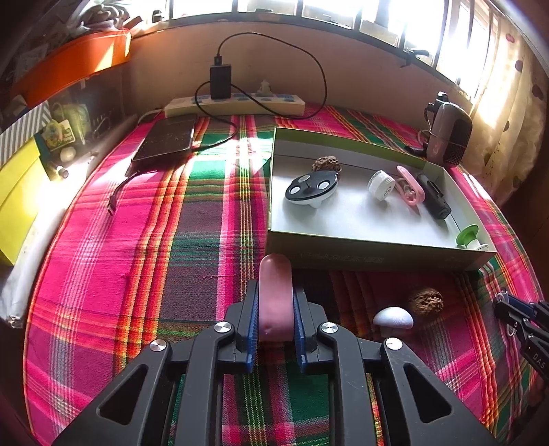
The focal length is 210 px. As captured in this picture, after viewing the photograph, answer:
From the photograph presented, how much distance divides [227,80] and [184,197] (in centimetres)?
26.6

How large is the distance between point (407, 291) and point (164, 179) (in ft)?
0.80

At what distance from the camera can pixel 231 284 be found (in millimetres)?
130

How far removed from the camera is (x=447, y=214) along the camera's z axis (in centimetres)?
18.8

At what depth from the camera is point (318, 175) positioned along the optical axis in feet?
0.55

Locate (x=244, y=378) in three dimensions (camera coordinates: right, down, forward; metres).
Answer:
(-0.016, 0.078, 0.094)

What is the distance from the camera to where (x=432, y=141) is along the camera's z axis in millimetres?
280

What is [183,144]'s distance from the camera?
21.4 cm

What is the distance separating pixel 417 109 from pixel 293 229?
60.4 cm

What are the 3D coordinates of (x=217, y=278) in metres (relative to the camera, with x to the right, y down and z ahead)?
(-0.037, 0.029, 0.132)

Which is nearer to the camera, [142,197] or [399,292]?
[399,292]

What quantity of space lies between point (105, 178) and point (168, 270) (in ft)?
0.56

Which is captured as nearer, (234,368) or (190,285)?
(234,368)

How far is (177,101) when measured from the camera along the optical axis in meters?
0.32

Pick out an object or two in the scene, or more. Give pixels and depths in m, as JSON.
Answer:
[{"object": "plaid cloth", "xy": [137, 257], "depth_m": 0.133}, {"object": "pink oblong case", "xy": [275, 292], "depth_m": 0.105}, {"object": "walnut", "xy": [425, 302], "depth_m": 0.107}, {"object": "open box", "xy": [377, 256], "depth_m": 0.125}]

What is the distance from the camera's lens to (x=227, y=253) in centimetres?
14.4

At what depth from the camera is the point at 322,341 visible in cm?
7.4

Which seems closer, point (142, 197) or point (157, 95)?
point (142, 197)
